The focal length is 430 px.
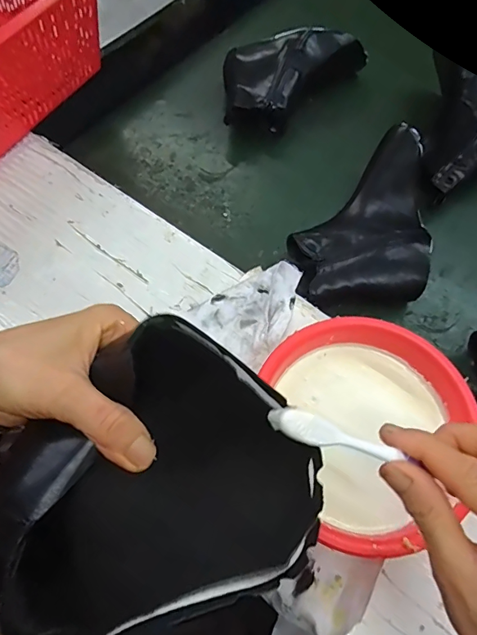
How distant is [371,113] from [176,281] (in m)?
0.427

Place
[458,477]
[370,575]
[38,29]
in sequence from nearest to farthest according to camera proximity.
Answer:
1. [458,477]
2. [370,575]
3. [38,29]

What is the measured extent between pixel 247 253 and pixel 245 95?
23.8 centimetres

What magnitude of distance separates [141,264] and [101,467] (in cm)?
32.1

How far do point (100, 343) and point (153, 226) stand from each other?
31.0 centimetres

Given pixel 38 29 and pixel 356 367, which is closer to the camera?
pixel 356 367

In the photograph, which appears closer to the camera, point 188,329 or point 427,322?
point 188,329

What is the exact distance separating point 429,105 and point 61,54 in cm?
54.1

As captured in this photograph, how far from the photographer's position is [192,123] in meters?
0.672

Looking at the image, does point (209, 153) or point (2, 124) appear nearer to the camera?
point (2, 124)

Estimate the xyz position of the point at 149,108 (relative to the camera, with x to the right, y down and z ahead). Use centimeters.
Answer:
(-14.4, -34.0, 70.4)

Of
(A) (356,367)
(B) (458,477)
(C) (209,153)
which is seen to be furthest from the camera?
(C) (209,153)

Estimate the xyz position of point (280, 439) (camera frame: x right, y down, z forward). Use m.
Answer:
(0.023, 0.066, 0.235)

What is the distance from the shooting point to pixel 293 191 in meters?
0.621

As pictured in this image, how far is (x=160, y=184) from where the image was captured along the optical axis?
0.622m

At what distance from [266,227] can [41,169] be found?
0.996 feet

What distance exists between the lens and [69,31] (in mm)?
548

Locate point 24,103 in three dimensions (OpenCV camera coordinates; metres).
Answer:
(-0.277, -0.277, 0.561)

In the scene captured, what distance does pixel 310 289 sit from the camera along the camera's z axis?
0.510 meters

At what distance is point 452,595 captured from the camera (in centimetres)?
21.4

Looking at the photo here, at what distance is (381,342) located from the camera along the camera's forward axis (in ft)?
1.309

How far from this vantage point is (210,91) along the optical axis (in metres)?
0.703

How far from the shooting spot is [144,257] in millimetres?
515
